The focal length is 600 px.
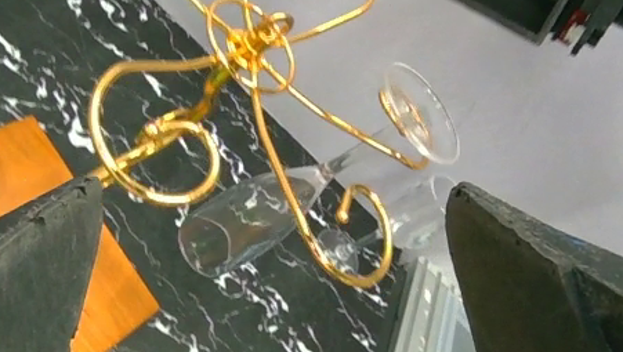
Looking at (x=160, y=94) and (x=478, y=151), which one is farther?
(x=478, y=151)

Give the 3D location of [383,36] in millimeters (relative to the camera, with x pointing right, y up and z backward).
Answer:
(82, 160, -677)

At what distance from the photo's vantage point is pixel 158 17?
0.732m

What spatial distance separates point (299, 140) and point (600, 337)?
73.3cm

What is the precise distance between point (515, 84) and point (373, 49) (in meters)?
0.162

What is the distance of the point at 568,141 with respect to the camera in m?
0.689

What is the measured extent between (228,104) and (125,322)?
1.071ft

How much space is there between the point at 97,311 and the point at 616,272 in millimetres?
478

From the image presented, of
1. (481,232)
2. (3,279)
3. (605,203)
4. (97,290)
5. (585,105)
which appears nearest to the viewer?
(3,279)

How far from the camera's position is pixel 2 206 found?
481mm

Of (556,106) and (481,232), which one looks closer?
(481,232)

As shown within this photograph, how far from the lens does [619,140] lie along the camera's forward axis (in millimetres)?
670

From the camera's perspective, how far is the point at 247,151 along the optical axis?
73.7cm

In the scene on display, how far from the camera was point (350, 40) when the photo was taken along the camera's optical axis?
2.269 feet

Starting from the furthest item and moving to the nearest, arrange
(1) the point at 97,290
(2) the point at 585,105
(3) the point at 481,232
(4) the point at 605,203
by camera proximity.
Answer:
(4) the point at 605,203, (2) the point at 585,105, (1) the point at 97,290, (3) the point at 481,232

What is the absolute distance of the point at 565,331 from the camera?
0.304 feet

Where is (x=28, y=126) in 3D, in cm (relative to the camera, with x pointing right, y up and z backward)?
(-25.7, 4.5, -52.5)

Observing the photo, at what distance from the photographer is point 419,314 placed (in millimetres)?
824

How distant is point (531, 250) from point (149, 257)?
0.520 metres

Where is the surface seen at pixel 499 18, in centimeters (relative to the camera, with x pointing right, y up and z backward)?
(9.9, 8.3, -31.2)

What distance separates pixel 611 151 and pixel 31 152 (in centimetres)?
60.5

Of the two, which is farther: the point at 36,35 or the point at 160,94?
the point at 160,94

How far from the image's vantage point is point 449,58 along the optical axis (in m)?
0.670
